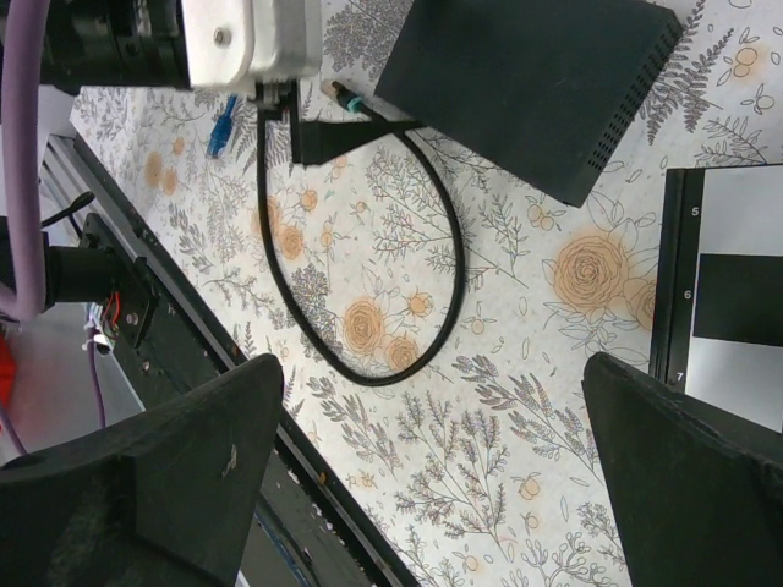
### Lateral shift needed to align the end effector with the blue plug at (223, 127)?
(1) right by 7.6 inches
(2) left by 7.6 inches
2

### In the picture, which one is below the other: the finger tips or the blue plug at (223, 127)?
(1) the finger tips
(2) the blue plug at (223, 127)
1

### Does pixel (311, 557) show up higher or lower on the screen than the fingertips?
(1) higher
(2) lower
2

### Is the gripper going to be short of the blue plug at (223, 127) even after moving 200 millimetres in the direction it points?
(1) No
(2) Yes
2

